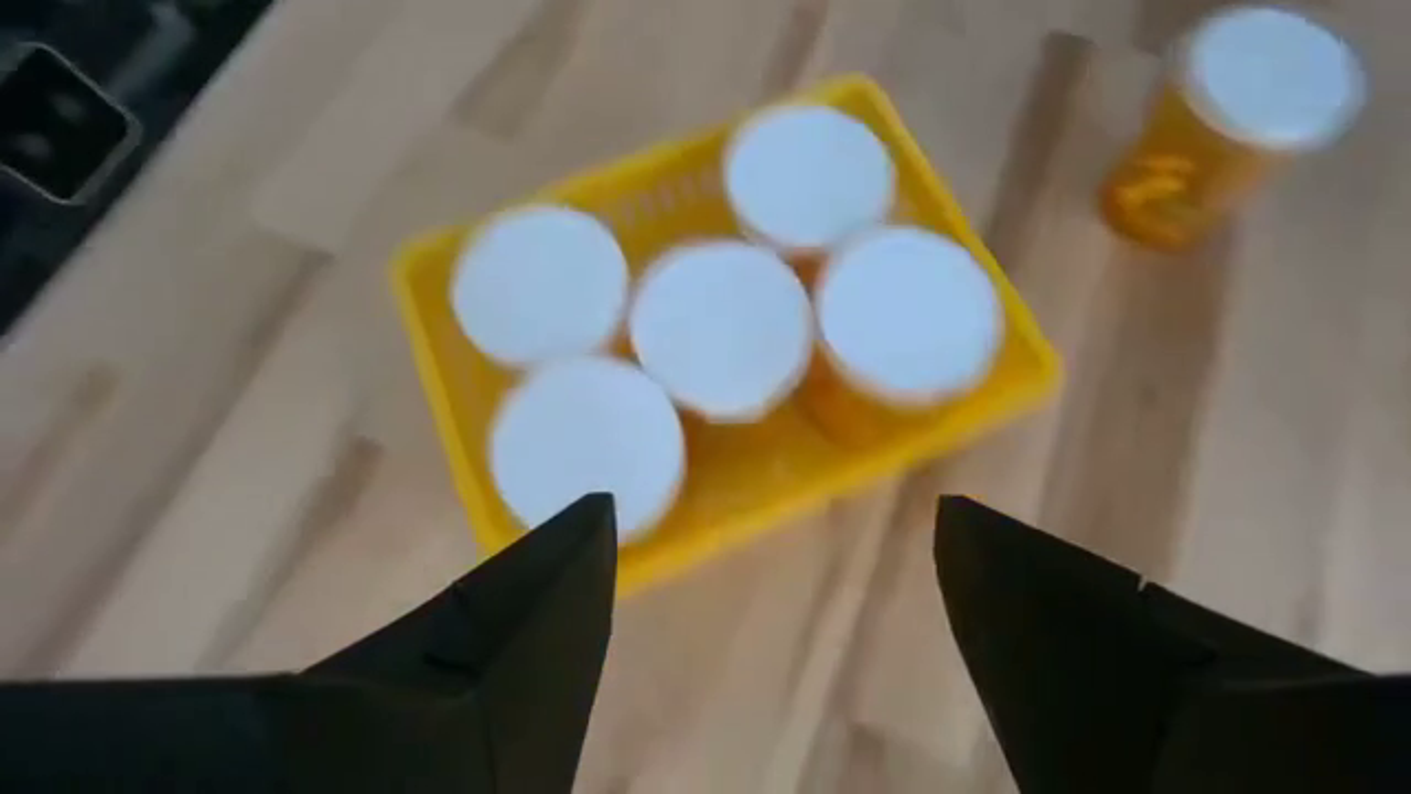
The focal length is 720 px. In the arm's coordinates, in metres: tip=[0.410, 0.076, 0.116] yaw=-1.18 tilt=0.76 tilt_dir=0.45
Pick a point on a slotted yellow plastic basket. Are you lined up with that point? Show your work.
Slotted yellow plastic basket: pixel (766, 473)
Going straight down, the gripper lands at: (774, 610)
Offset right in the image ≈ -0.002 m
Offset up in the image ≈ 0.028 m
Image right, in the arm's axes = (cos(yaw), sin(yaw)) = (cos(-1.18), sin(-1.18)) = (0.381, -0.925)
Image up, in the arm's axes = (-sin(yaw), cos(yaw)) = (0.925, 0.381)
Move = offset right · image right + offset up · image up = -0.002 · (0.381, -0.925) + 0.028 · (0.925, 0.381) = (0.025, 0.013) m
Target = tip + move = (0.410, 0.076) + (0.025, 0.013) = (0.435, 0.089) m
Distance to move = √(0.025² + 0.013²) = 0.028 m
Lined up (within 0.02 m)? 0.028 ≥ 0.02, so no
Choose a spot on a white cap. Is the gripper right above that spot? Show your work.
White cap: pixel (541, 267)
Going straight down, the gripper lands at: (774, 610)
Offset right in the image ≈ -0.059 m
Offset up in the image ≈ 0.077 m
Image right, in the arm's axes = (cos(yaw), sin(yaw)) = (cos(-1.18), sin(-1.18)) = (0.381, -0.925)
Image up, in the arm's axes = (-sin(yaw), cos(yaw)) = (0.925, 0.381)
Move = offset right · image right + offset up · image up = -0.059 · (0.381, -0.925) + 0.077 · (0.925, 0.381) = (0.049, 0.084) m
Target = tip + move = (0.410, 0.076) + (0.049, 0.084) = (0.459, 0.160) m
Distance to move = √(0.049² + 0.084²) = 0.097 m
Lined up (within 0.02 m)? 0.097 ≥ 0.02, so no
